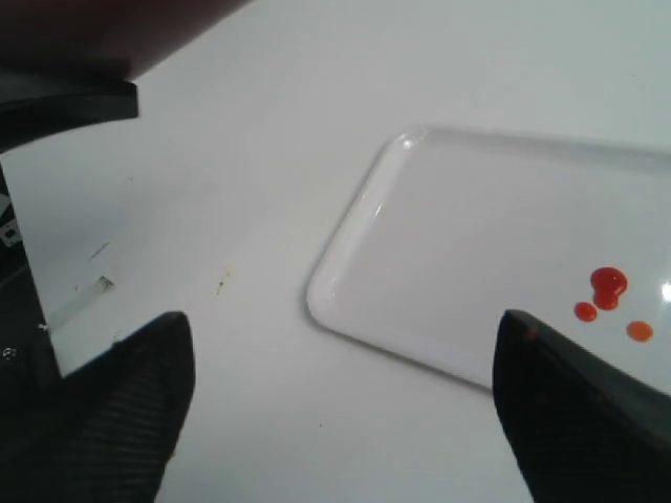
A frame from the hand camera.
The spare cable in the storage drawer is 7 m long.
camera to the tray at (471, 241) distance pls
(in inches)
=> 14.2
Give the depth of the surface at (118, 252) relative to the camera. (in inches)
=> 18.7
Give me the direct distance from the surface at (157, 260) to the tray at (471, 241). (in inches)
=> 10.5
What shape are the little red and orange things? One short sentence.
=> They're roundish.
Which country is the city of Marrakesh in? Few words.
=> Morocco, in North Africa
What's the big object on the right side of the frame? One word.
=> Tray
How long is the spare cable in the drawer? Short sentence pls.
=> The spare cable is 7 m long.
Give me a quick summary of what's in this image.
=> A white tray with a few small red and orange blobs sits on a pale surface, with dark gripper parts showing at the edges of the frame.
